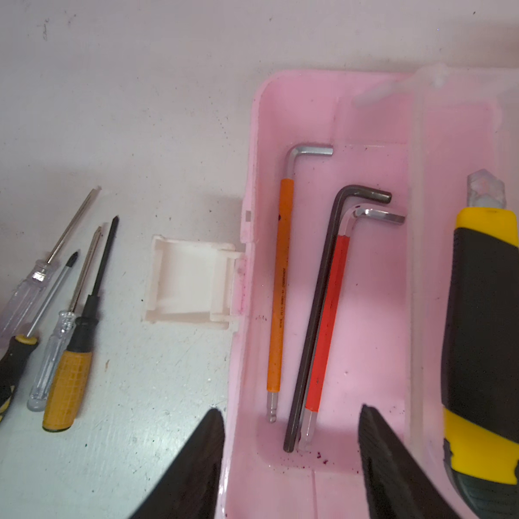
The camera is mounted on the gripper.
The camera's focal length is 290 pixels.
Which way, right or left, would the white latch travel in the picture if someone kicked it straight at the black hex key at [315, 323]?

right

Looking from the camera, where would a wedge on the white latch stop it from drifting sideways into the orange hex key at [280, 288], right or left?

right

